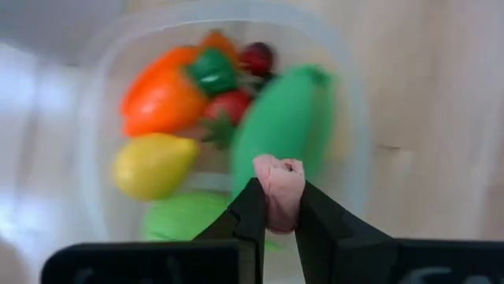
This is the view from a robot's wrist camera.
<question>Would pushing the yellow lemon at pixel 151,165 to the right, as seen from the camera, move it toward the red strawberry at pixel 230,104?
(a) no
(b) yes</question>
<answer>b</answer>
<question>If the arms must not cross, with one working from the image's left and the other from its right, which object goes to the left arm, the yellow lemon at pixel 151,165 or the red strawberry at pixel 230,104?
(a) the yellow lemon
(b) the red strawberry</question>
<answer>a</answer>
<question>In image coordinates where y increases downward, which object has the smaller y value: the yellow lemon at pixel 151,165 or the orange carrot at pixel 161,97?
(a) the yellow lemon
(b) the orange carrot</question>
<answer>b</answer>
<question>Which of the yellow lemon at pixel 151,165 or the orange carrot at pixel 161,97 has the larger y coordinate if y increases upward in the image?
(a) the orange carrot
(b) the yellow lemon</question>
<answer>a</answer>
